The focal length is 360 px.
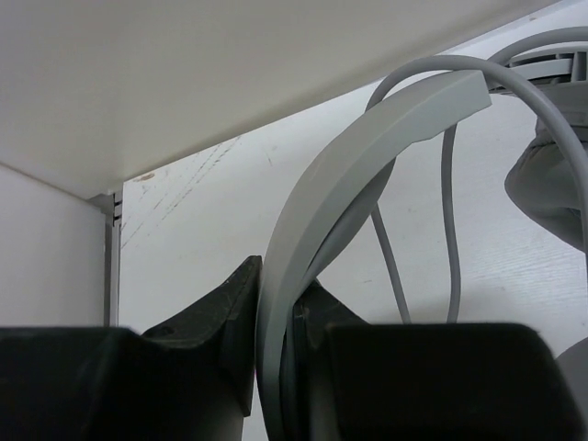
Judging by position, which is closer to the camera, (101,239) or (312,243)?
(312,243)

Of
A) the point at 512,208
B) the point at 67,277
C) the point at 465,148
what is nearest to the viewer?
the point at 512,208

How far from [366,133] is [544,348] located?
0.251 ft

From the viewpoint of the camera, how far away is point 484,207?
0.400 m

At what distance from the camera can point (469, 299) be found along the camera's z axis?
0.379 meters

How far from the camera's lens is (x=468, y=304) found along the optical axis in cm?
37.8

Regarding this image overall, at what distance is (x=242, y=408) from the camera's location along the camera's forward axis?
84 millimetres

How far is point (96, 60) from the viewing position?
1.374ft

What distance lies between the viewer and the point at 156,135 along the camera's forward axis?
21.83 inches

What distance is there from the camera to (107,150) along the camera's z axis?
1.853 feet

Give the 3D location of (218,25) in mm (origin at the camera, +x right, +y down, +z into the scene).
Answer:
(-89, -228, 405)

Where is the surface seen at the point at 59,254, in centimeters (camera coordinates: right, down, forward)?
(-40.4, 5.0, 60.7)

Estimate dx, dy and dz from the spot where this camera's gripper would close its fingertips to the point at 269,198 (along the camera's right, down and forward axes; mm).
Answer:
(-32, -54, 363)

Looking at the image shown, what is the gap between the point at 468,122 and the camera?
436 millimetres

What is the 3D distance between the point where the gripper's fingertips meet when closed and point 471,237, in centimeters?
31.8

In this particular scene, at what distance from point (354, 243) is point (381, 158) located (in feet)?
1.172

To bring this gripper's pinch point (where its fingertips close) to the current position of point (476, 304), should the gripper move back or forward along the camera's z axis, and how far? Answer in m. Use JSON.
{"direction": "forward", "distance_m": 0.226}

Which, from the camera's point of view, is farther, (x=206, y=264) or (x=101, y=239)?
(x=101, y=239)

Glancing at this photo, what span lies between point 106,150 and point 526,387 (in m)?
0.636

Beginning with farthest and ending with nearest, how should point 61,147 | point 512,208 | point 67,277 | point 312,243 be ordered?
1. point 67,277
2. point 61,147
3. point 512,208
4. point 312,243

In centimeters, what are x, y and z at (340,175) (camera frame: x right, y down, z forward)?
(1.2, -1.3, 9.4)

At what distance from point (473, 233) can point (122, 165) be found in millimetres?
546

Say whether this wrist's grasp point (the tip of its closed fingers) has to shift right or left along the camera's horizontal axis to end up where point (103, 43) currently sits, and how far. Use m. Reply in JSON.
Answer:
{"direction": "left", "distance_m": 0.212}

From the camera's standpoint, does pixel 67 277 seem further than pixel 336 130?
Yes

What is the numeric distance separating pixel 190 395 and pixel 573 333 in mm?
405

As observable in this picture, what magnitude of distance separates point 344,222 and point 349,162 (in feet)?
0.059

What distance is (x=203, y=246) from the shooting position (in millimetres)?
534
